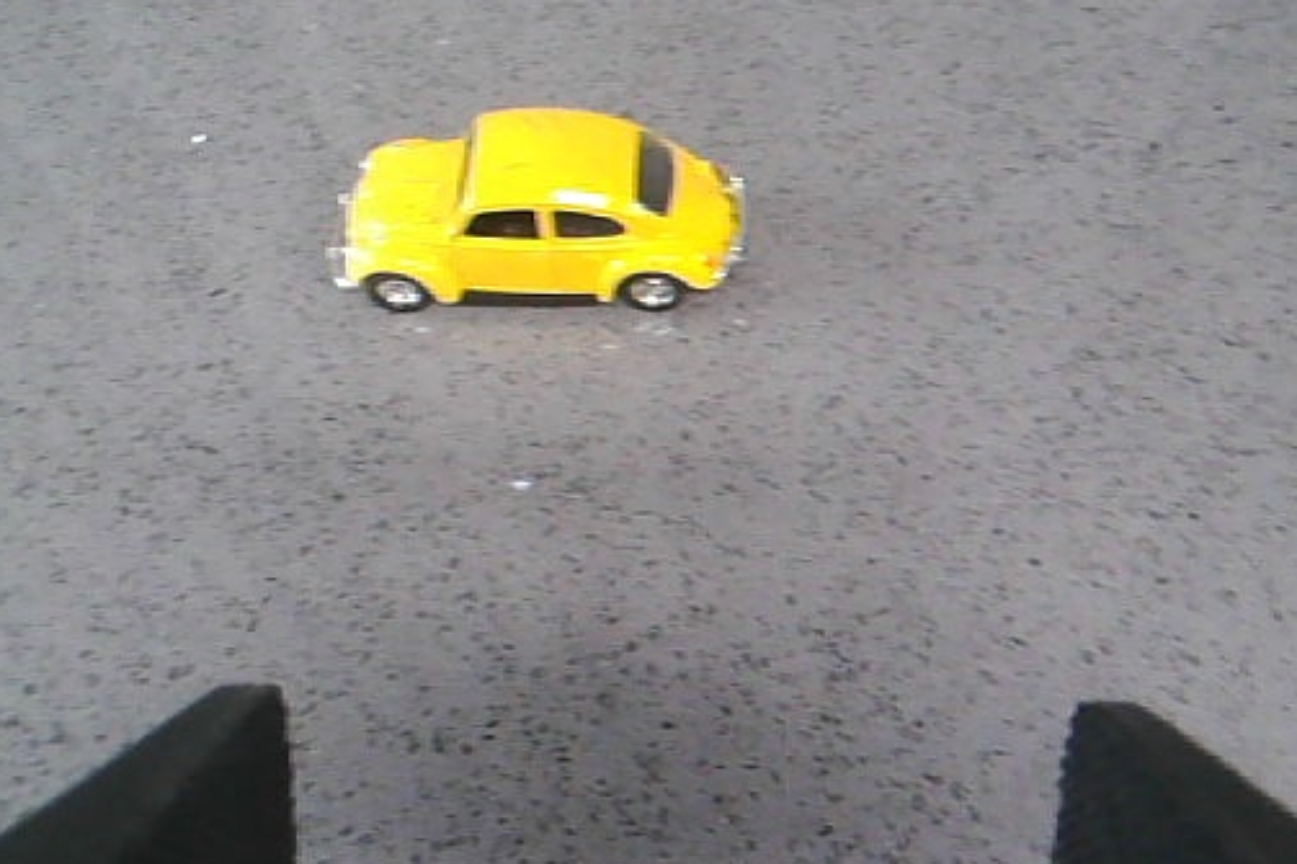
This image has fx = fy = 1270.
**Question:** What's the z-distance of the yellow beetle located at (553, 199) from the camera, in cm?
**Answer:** roughly 31.6 cm

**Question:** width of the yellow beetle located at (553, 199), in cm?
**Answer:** roughly 4.6 cm

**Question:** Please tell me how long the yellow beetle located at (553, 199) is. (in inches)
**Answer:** roughly 4.2 in

